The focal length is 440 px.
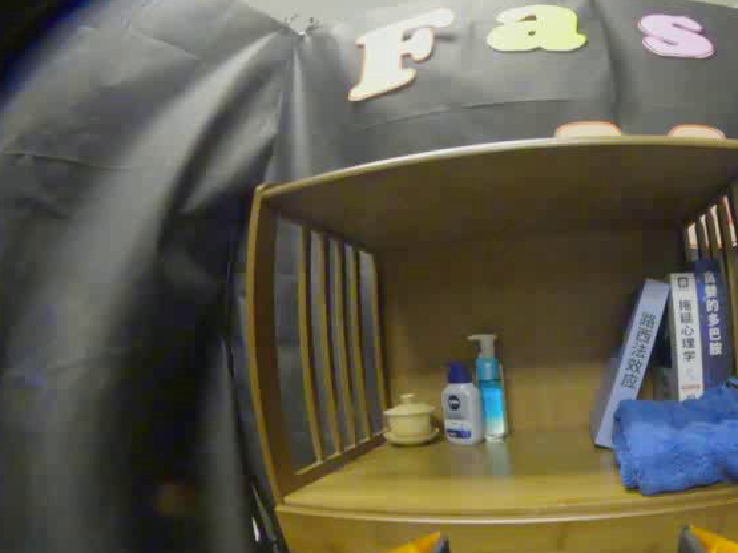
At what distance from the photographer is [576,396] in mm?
629

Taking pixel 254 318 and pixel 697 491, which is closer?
pixel 697 491

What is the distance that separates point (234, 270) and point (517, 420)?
74.2 centimetres

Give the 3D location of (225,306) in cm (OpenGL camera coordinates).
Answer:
(-34.5, -5.7, -99.5)

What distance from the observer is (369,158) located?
3.268 ft

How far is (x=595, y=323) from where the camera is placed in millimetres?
643

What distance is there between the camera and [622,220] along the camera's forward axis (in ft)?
1.96

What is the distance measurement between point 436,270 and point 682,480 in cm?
58.0

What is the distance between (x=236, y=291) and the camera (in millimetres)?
996

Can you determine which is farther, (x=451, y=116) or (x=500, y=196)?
(x=451, y=116)

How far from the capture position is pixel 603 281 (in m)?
0.65

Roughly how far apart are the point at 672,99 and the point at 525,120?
0.34 meters

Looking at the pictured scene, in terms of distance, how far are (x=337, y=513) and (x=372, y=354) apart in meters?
0.38

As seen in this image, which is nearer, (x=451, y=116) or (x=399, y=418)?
(x=399, y=418)

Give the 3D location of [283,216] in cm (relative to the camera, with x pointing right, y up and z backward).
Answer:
(-12.5, 9.9, -60.5)

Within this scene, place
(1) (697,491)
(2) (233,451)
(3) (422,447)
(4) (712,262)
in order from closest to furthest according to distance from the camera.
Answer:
(1) (697,491)
(4) (712,262)
(3) (422,447)
(2) (233,451)

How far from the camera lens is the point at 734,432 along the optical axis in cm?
25.3

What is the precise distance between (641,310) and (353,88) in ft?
3.15

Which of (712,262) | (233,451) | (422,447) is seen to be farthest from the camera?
(233,451)

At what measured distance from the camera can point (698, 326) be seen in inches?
16.63

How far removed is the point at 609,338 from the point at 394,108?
2.564ft

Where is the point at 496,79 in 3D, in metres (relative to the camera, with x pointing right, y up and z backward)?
(0.229, 0.544, -0.913)

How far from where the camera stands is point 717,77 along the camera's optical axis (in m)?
0.71
